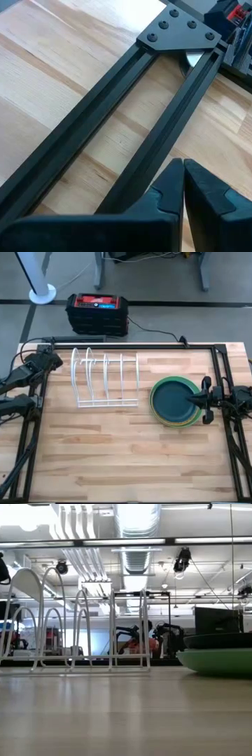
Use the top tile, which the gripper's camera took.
The picture puts the spot at pixel <242, 22> at a depth of 0.202 metres.
Taking depth into account, the wooden table at <20, 91> and the black corner plate at <180, 29> are 0.146 metres apart.
The estimated depth of the black corner plate at <180, 29> from the camera is 0.203 metres.
Going straight from the spot at pixel <41, 88> to the spot at pixel <103, 129> covers 0.061 metres.
